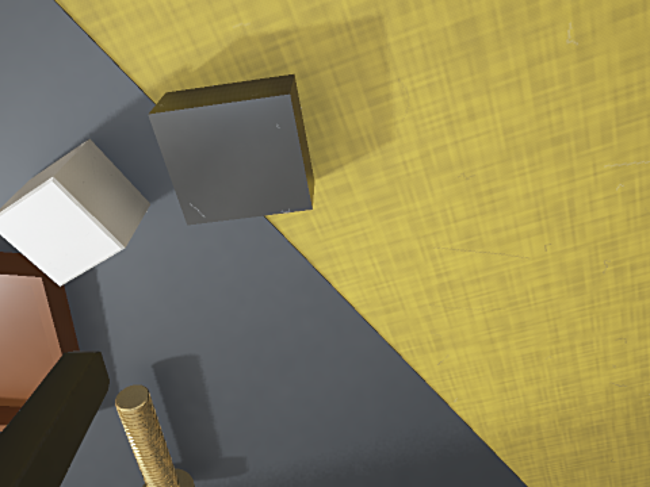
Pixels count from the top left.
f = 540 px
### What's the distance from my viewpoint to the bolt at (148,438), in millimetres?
Approx. 261 mm

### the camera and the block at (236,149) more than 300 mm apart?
No

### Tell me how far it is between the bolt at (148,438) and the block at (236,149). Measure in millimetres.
Approx. 162 mm

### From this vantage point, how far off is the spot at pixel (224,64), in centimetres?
Approx. 18.1 cm

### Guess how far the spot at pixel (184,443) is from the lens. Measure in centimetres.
Approx. 29.6 cm

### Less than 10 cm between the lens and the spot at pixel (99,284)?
No

